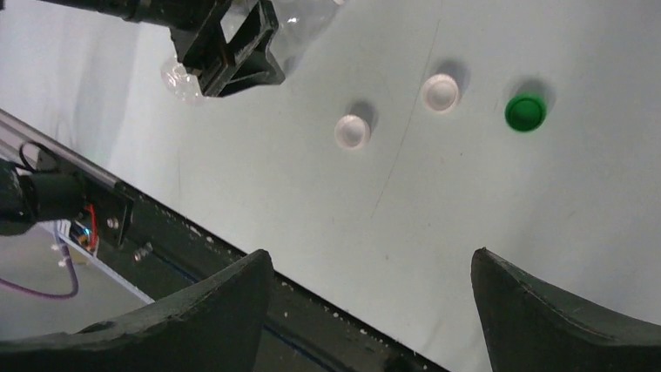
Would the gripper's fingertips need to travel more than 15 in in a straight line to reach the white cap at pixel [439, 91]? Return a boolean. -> false
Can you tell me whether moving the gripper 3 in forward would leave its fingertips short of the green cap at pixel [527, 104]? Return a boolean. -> true
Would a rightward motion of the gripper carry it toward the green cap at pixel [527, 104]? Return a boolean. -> true
